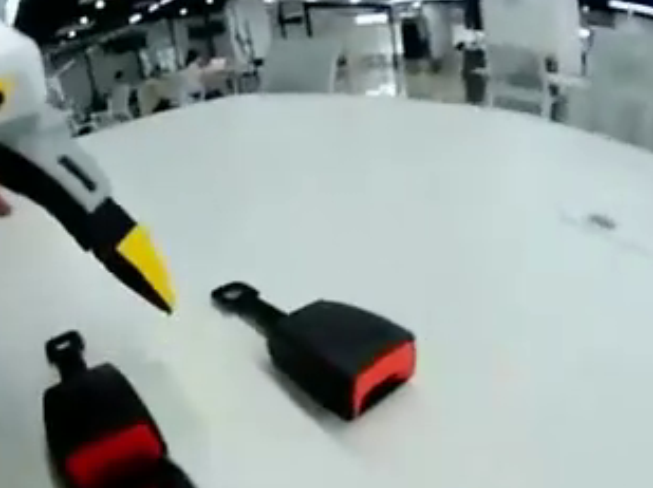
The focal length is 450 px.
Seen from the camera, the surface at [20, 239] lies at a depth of 477 mm.
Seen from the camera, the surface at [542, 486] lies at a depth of 163 mm.
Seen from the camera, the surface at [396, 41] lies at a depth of 5697 mm.
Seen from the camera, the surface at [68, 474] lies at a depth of 143 mm.
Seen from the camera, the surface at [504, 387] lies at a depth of 223 mm.
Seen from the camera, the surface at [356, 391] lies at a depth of 193 mm.
